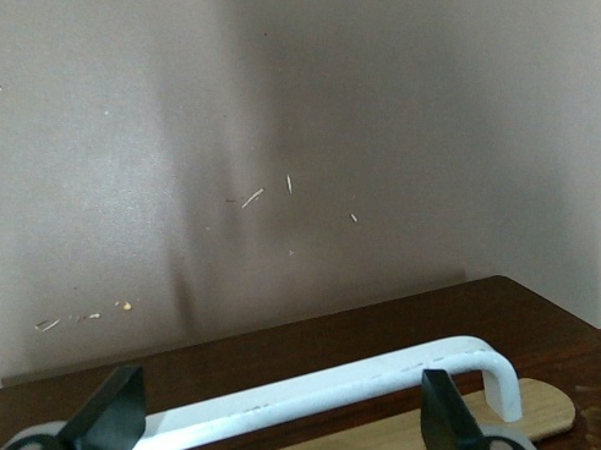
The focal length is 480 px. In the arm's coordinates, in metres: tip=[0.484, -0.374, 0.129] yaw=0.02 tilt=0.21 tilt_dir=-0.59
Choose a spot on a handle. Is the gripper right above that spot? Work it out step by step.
Handle: pixel (345, 393)
Where the gripper would land: (282, 381)
Offset right in the picture ≈ 0.021 m
Offset up in the picture ≈ -0.002 m
Picture right, in the arm's axes = (cos(yaw), sin(yaw)) = (cos(0.02), sin(0.02)) = (1.000, 0.020)
Picture up, in the arm's axes = (-sin(yaw), cos(yaw)) = (-0.020, 1.000)
Move = offset right × picture right + offset up × picture up = 0.021 × (1.000, 0.020) + (-0.002) × (-0.020, 1.000) = (0.021, -0.002) m
New position = tip + move = (0.484, -0.374) + (0.021, -0.002) = (0.505, -0.376) m
Length of the move = √(0.021² + (-0.002)²) = 0.021 m
Lined up (within 0.02 m)? 0.021 ≥ 0.02, so no
